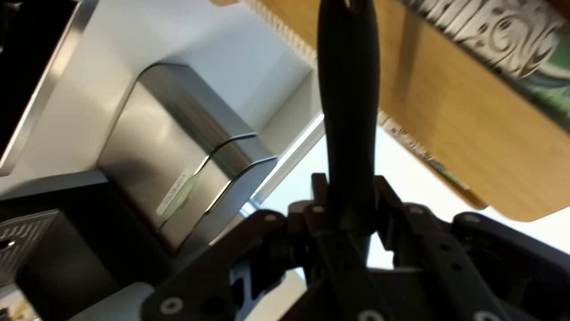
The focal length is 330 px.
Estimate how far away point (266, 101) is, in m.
0.900
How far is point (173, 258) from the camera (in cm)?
52.8
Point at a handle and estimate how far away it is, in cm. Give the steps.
Position in the image: (347, 39)
Edge pixels: (324, 114), (377, 113)
Span in pixels = √((377 - 324)² + (114 - 113)²) = 53 px
Physical span ≈ 2.2 cm
Depth = focal length · physical span / span in pixels = 330 · 2.2 / 53 = 13.7 cm
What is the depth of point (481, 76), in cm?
26.1
